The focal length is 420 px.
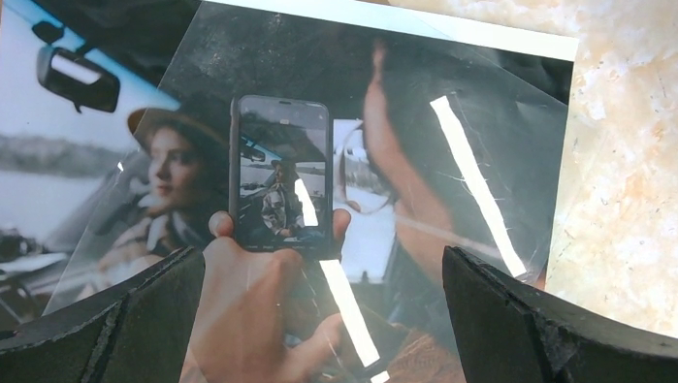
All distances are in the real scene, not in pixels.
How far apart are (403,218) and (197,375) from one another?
0.598 feet

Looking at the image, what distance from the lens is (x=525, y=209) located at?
321 millimetres

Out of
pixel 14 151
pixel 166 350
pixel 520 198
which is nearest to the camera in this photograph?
pixel 166 350

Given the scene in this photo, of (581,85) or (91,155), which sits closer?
(91,155)

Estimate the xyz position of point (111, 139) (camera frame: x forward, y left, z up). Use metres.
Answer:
(0.271, 0.152, 0.035)

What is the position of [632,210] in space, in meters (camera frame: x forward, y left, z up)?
(0.338, -0.232, -0.015)

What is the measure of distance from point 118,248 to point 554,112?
32.9 cm

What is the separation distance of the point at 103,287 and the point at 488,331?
25.8 centimetres

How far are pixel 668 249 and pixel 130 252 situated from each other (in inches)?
16.17

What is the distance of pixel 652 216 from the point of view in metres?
0.340

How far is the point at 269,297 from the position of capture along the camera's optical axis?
0.955 feet

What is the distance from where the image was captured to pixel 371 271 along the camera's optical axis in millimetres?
302

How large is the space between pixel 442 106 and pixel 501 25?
77 millimetres

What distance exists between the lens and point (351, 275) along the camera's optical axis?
300 millimetres

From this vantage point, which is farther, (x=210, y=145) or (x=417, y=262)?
(x=417, y=262)

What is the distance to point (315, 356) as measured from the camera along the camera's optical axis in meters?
0.297

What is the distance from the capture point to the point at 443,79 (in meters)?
0.308

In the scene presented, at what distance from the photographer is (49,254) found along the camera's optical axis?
26.7cm

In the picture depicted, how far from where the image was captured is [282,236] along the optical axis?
292mm

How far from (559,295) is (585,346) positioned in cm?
29.8

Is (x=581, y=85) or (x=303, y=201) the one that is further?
(x=581, y=85)

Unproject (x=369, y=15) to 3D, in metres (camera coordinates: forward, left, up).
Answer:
(0.298, -0.021, 0.124)

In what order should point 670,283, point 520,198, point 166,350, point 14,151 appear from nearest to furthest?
1. point 166,350
2. point 14,151
3. point 520,198
4. point 670,283
